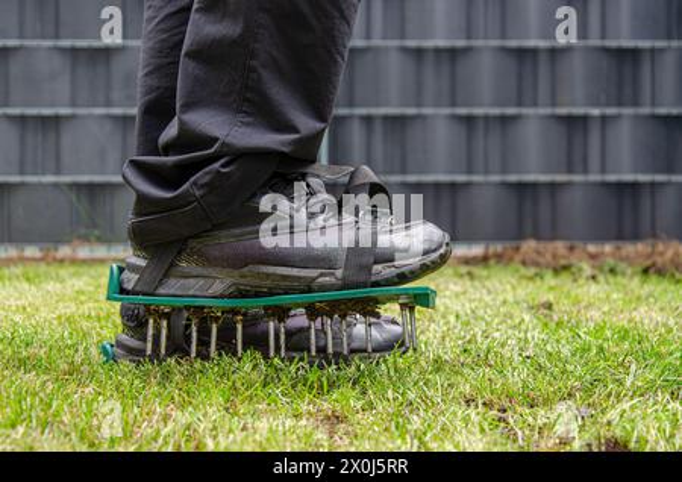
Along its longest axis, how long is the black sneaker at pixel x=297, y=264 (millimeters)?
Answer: About 295 millimetres.
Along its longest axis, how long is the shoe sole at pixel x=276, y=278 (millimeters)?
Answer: About 300 millimetres.
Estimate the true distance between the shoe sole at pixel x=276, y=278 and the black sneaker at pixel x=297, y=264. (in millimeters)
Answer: About 23 millimetres.
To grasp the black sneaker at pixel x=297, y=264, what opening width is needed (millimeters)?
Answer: About 103 millimetres.
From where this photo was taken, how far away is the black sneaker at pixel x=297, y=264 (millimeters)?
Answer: About 1175 millimetres.
